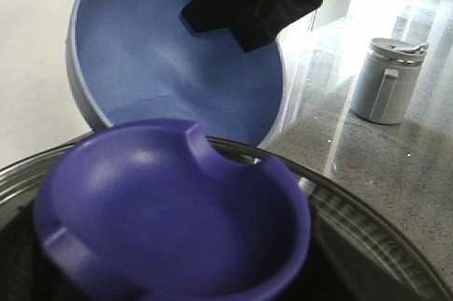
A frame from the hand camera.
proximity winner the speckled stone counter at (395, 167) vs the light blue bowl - the light blue bowl
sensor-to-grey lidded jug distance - 28.5 inches
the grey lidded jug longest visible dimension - 5.6 inches
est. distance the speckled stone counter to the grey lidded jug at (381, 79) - 6.0 inches
